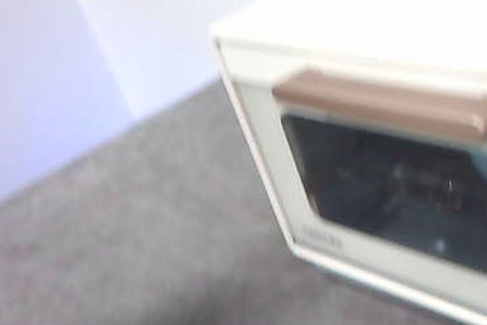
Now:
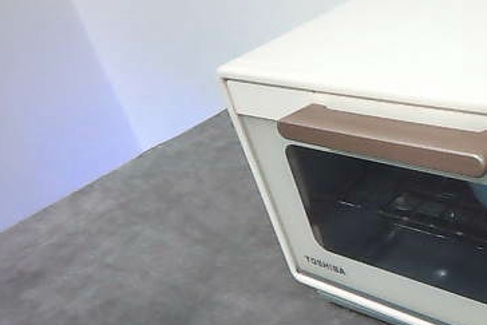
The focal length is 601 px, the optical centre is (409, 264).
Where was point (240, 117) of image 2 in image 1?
[233, 83]
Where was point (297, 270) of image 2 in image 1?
[294, 244]
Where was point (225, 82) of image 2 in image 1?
[218, 45]
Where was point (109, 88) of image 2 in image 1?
[103, 60]
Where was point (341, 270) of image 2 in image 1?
[338, 244]
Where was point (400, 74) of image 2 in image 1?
[397, 39]
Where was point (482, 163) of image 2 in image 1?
[482, 131]
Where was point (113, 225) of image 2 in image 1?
[108, 198]
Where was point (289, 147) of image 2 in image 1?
[285, 115]
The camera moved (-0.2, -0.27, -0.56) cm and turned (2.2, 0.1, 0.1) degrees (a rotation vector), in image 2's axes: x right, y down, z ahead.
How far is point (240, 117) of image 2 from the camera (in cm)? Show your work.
In image 1: (233, 83)
Lens distortion: small
Corrected for the turn = (233, 83) rotated by (-2.2, -0.1, -0.1) degrees = (233, 108)
Shift in y = 108 - 117 = -9 px, too small to triangulate
Depth by eye ≈ 38.6 cm
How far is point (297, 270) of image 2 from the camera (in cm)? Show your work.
In image 1: (294, 244)
Lens distortion: small
Corrected for the turn = (294, 244) rotated by (-2.2, -0.1, -0.1) degrees = (293, 267)
Shift in x = 293 - 297 = -4 px, too small to triangulate
Depth by eye ≈ 47.7 cm
